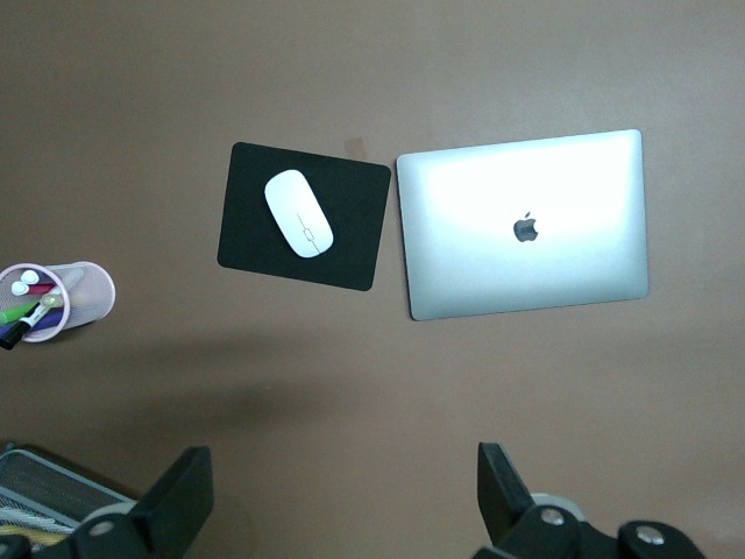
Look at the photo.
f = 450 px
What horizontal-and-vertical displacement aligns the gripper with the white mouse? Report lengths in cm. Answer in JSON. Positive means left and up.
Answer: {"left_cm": 8.3, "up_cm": 10.6}
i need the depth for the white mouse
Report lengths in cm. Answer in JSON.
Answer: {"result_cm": 55.5}
